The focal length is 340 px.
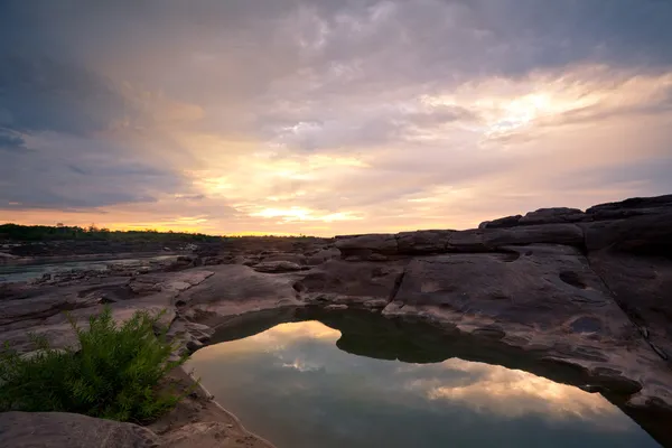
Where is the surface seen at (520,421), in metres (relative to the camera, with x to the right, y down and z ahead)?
(3.78, 4.06, 6.97)

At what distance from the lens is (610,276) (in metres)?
13.3

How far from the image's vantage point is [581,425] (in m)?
6.83

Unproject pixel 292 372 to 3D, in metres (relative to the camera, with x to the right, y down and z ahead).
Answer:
(-1.22, 4.21, 9.62)

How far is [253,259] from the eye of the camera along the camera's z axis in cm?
3144

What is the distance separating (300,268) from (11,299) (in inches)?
632

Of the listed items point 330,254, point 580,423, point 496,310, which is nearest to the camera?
point 580,423

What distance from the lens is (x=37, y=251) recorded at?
2068 inches

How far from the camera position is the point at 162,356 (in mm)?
6789

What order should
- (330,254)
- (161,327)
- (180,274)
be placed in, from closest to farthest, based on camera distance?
1. (161,327)
2. (180,274)
3. (330,254)

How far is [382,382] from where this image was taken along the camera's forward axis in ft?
29.5

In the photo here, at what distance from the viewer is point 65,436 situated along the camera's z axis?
12.5 ft

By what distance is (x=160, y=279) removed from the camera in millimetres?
20312

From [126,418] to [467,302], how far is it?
1351 centimetres

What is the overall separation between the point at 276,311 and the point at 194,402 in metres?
11.0

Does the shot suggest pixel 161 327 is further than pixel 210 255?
No

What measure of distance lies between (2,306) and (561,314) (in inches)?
877

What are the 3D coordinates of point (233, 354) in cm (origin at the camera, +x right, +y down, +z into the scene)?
(-341, 434, 1129)

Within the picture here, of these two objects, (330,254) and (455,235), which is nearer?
(455,235)

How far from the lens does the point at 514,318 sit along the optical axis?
13383 millimetres

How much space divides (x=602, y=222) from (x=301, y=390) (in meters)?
15.3

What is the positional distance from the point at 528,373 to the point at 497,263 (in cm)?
712

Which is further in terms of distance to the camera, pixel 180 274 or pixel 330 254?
pixel 330 254
